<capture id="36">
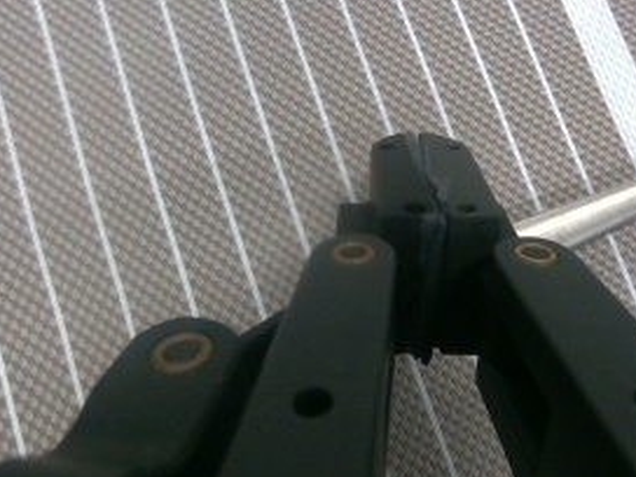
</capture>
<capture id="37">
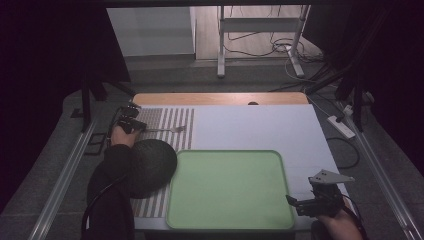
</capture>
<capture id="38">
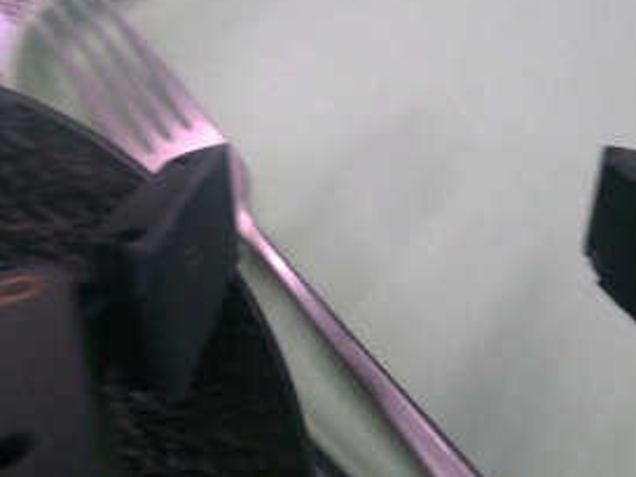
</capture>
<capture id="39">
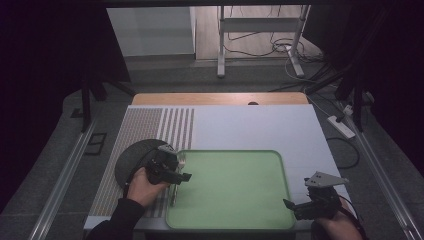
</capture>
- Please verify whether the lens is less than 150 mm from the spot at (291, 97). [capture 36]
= Yes
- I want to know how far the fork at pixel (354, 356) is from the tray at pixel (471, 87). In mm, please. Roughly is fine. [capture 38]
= 93
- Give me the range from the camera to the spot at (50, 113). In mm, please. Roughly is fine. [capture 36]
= 110
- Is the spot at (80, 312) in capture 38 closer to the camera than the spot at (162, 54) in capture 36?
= Yes
